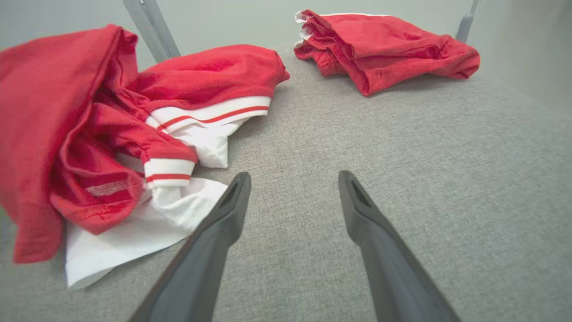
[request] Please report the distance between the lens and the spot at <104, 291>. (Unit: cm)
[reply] ~13.7 cm
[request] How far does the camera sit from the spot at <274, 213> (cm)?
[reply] ~15.5 cm
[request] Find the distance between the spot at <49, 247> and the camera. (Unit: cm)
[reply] ~13.5 cm
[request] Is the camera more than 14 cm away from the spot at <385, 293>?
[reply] no
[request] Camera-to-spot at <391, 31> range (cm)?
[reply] ~23.9 cm
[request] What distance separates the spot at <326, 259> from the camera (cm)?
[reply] ~13.3 cm
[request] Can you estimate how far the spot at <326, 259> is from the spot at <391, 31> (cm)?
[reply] ~24.7 cm
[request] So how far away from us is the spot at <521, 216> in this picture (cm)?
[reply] ~13.5 cm
